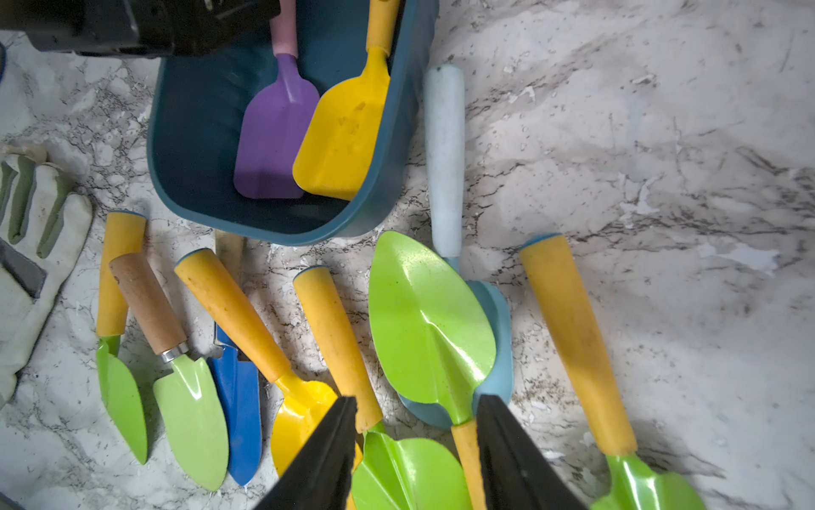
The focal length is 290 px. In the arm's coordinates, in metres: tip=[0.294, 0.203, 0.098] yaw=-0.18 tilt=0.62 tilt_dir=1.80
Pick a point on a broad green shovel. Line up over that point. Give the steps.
Broad green shovel: pixel (434, 342)
Where the gripper would land: (447, 357)
Error right in the picture ≈ -0.008 m
Error up in the picture ≈ 0.008 m
Picture right, in the arm's axes = (cos(yaw), sin(yaw)) = (cos(-0.18), sin(-0.18)) = (0.984, -0.179)
Picture up, in the arm's axes = (-sin(yaw), cos(yaw)) = (0.179, 0.984)
Move = error right × picture right + error up × picture up = -0.008 × (0.984, -0.179) + 0.008 × (0.179, 0.984) = (-0.006, 0.009) m
Target = tip + move = (0.294, 0.203) + (-0.006, 0.009) = (0.288, 0.212) m
Length of the move = √((-0.006)² + 0.009²) = 0.011 m
Lined up before the move (within 0.02 m)? 0.011 < 0.02, so yes
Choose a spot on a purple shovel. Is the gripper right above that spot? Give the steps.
Purple shovel: pixel (281, 109)
Where the gripper would land: (447, 357)
Error right in the picture ≈ -0.129 m
Error up in the picture ≈ 0.167 m
Picture right, in the arm's axes = (cos(yaw), sin(yaw)) = (cos(-0.18), sin(-0.18)) = (0.984, -0.179)
Picture up, in the arm's axes = (-sin(yaw), cos(yaw)) = (0.179, 0.984)
Move = error right × picture right + error up × picture up = -0.129 × (0.984, -0.179) + 0.167 × (0.179, 0.984) = (-0.097, 0.187) m
Target = tip + move = (0.294, 0.203) + (-0.097, 0.187) = (0.197, 0.390) m
Length of the move = √((-0.097)² + 0.187²) = 0.211 m
Lined up (within 0.02 m)? 0.211 ≥ 0.02, so no
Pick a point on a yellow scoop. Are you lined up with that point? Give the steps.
Yellow scoop: pixel (335, 154)
Where the gripper would land: (447, 357)
Error right in the picture ≈ -0.075 m
Error up in the picture ≈ 0.124 m
Picture right, in the arm's axes = (cos(yaw), sin(yaw)) = (cos(-0.18), sin(-0.18)) = (0.984, -0.179)
Picture up, in the arm's axes = (-sin(yaw), cos(yaw)) = (0.179, 0.984)
Move = error right × picture right + error up × picture up = -0.075 × (0.984, -0.179) + 0.124 × (0.179, 0.984) = (-0.052, 0.135) m
Target = tip + move = (0.294, 0.203) + (-0.052, 0.135) = (0.242, 0.338) m
Length of the move = √((-0.052)² + 0.135²) = 0.145 m
Lined up (within 0.02 m)? 0.145 ≥ 0.02, so no
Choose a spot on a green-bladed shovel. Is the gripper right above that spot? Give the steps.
Green-bladed shovel: pixel (125, 224)
Where the gripper would land: (447, 357)
Error right in the picture ≈ -0.283 m
Error up in the picture ≈ 0.088 m
Picture right, in the arm's axes = (cos(yaw), sin(yaw)) = (cos(-0.18), sin(-0.18)) = (0.984, -0.179)
Picture up, in the arm's axes = (-sin(yaw), cos(yaw)) = (0.179, 0.984)
Move = error right × picture right + error up × picture up = -0.283 × (0.984, -0.179) + 0.088 × (0.179, 0.984) = (-0.263, 0.137) m
Target = tip + move = (0.294, 0.203) + (-0.263, 0.137) = (0.031, 0.340) m
Length of the move = √((-0.263)² + 0.137²) = 0.297 m
Lined up (within 0.02 m)? 0.297 ≥ 0.02, so no
